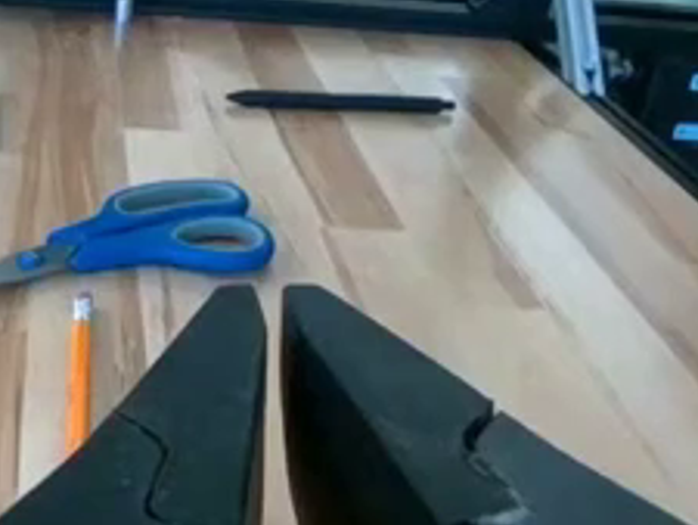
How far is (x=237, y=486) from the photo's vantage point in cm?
6.5

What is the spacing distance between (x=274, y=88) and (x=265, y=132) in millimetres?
70

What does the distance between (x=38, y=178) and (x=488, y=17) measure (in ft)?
1.397

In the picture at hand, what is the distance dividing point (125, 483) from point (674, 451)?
1.164ft

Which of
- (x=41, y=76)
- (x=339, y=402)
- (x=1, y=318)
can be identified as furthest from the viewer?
(x=41, y=76)

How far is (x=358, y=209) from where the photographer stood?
1.667 feet

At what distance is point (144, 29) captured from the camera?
68.9 cm

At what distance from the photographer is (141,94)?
1.931 ft

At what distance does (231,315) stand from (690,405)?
35.4 cm

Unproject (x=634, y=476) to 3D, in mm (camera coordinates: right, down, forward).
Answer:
(96, 72, 373)

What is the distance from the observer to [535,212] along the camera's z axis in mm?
540

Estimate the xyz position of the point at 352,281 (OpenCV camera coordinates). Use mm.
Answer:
(0, 7, 448)

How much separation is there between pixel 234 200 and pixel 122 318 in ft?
0.324

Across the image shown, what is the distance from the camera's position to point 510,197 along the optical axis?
0.554m

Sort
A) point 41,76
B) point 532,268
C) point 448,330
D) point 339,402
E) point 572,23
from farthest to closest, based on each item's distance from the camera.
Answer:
point 572,23 → point 41,76 → point 532,268 → point 448,330 → point 339,402

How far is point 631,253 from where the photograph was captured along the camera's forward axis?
1.704 ft

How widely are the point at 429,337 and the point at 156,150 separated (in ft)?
0.624

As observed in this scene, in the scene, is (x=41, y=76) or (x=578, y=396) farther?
(x=41, y=76)

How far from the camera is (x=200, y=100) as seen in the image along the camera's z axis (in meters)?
0.594

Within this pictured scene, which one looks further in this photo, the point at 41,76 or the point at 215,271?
the point at 41,76

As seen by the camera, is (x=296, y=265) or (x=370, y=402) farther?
(x=296, y=265)

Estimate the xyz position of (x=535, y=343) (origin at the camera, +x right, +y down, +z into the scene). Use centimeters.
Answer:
(7.4, 3.2, 43.3)

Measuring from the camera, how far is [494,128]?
63.6 cm
